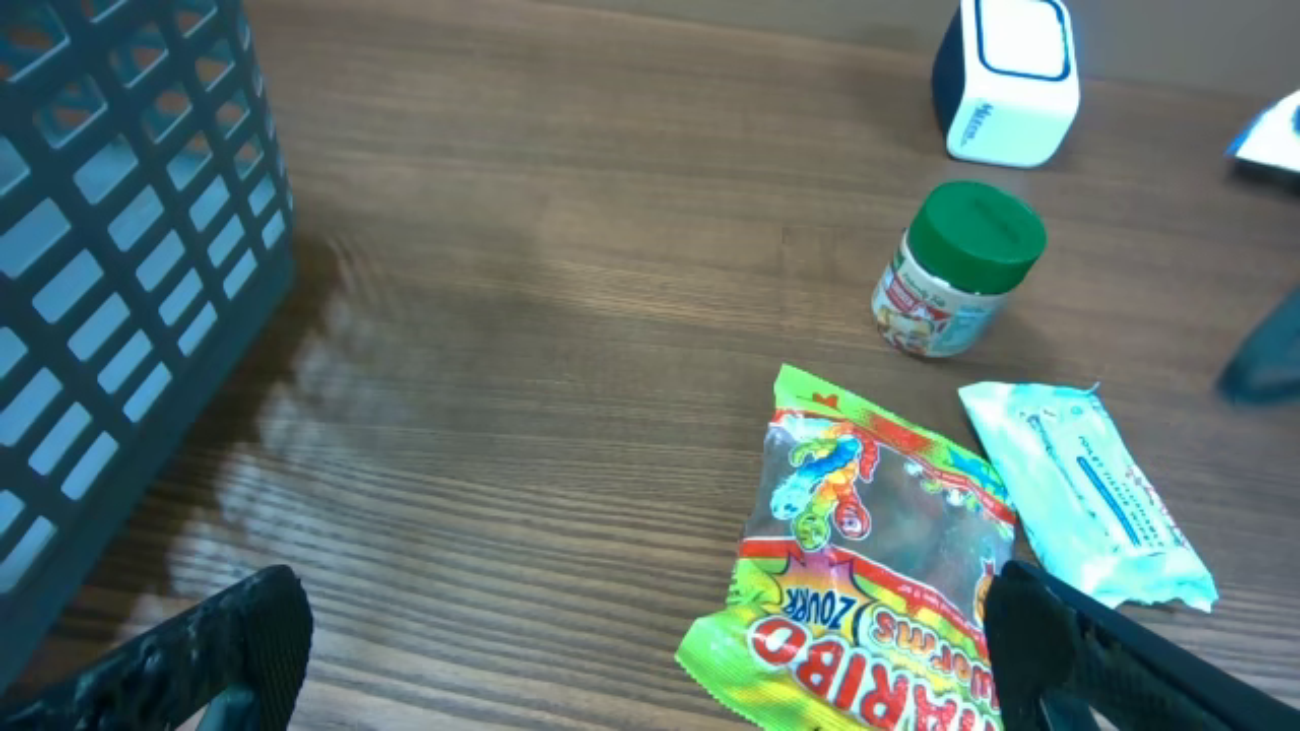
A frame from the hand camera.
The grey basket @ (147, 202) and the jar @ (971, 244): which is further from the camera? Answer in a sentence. The more distant is the jar.
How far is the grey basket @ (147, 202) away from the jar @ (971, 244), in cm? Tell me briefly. roughly 36.9 centimeters
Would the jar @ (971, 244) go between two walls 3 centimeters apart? No
